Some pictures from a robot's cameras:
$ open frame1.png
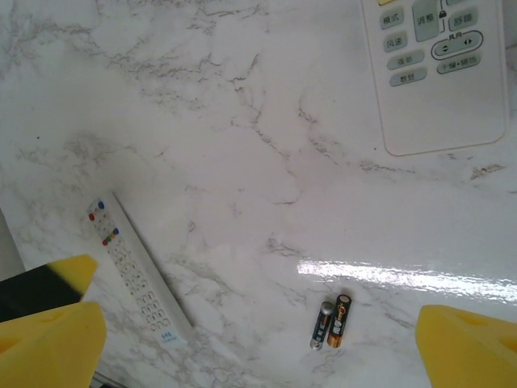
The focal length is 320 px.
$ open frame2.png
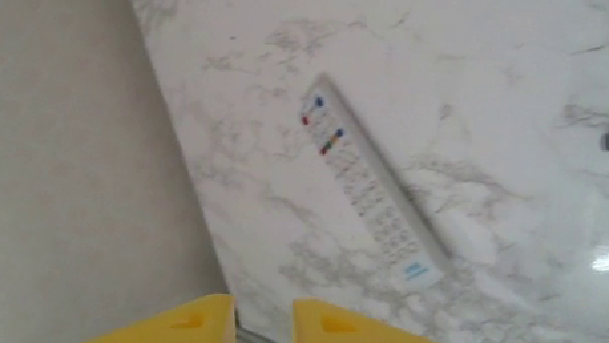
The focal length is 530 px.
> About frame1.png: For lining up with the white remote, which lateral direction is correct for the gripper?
Left
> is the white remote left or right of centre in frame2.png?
Right
